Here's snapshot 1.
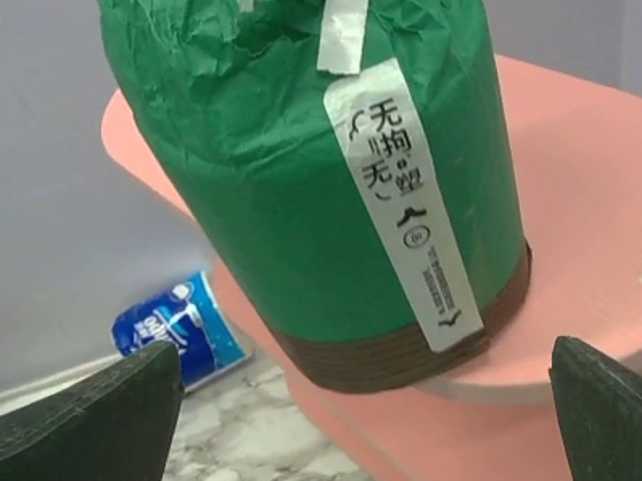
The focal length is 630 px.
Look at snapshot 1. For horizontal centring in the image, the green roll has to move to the right.
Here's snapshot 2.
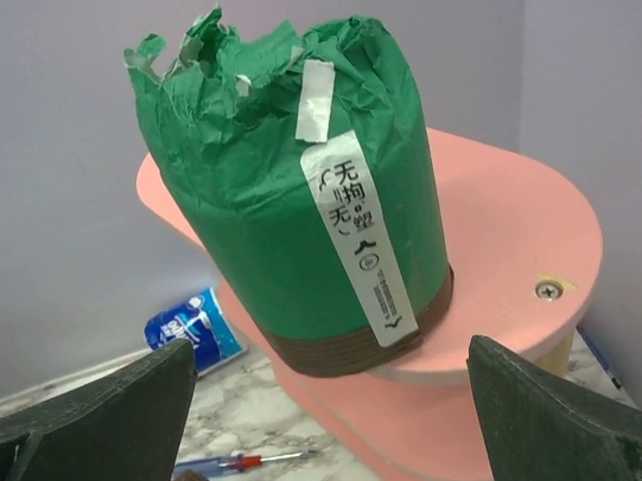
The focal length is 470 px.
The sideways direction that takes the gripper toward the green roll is left.
